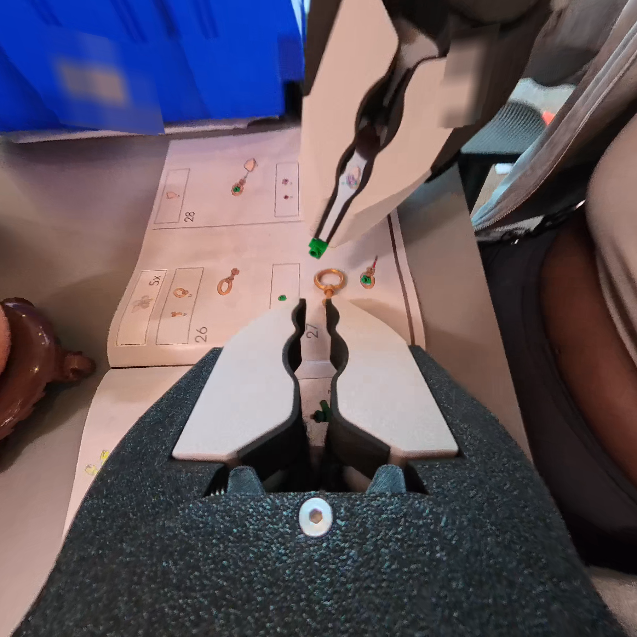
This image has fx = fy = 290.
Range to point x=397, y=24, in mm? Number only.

126

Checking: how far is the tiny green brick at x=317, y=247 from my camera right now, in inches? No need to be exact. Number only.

6

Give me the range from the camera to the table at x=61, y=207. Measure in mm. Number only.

213

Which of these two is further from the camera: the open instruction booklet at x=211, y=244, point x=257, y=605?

open instruction booklet at x=211, y=244

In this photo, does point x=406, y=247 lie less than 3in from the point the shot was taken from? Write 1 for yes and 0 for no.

0

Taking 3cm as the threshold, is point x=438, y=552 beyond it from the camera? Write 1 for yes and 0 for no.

1

